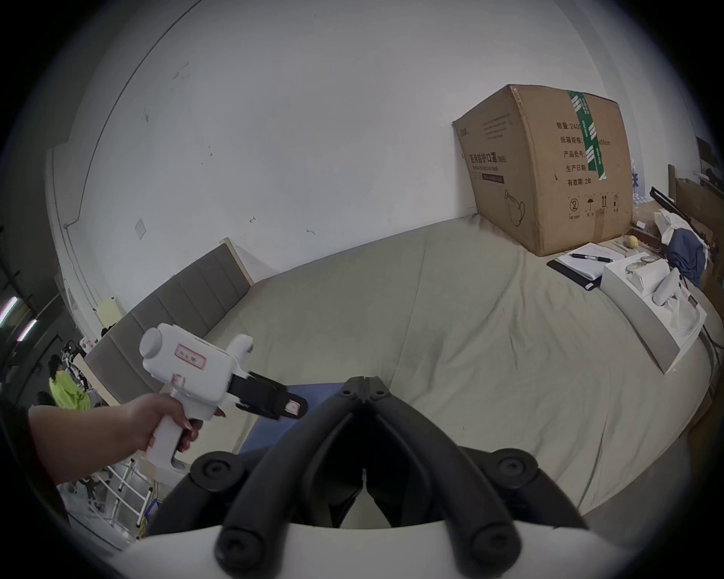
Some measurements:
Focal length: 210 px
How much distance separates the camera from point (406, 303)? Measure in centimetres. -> 55.2
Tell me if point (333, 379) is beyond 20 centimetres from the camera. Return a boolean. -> true
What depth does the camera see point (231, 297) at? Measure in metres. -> 1.181
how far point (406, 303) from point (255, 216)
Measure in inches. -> 43.5
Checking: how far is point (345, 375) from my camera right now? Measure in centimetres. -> 41.3
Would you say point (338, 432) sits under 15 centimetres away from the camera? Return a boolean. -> true
